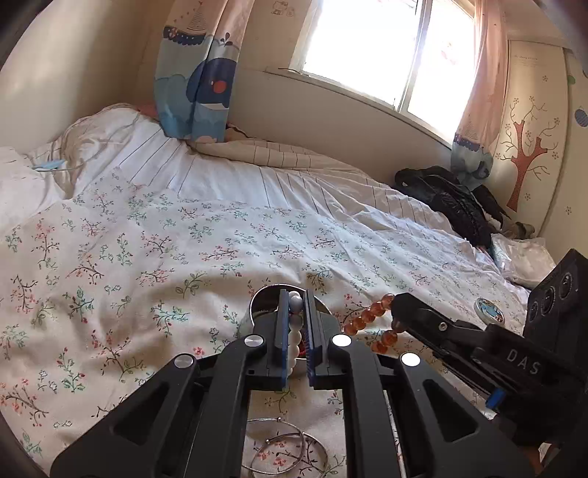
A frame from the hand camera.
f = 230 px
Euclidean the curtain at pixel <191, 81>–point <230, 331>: 85.4 centimeters
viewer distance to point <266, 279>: 30.0 centimeters
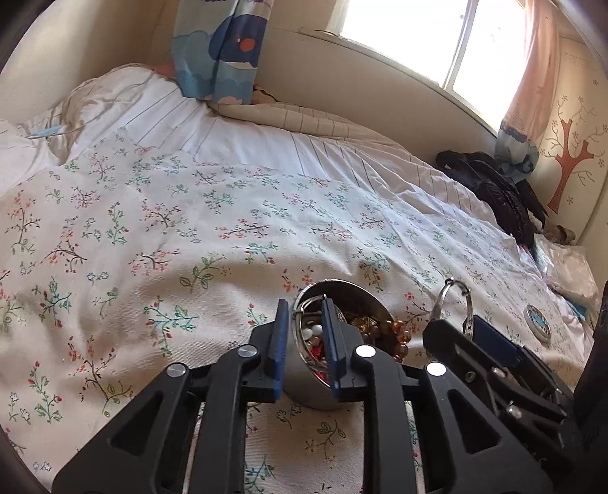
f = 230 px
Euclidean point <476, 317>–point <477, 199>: 78.8 centimeters
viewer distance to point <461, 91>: 86.1 centimeters
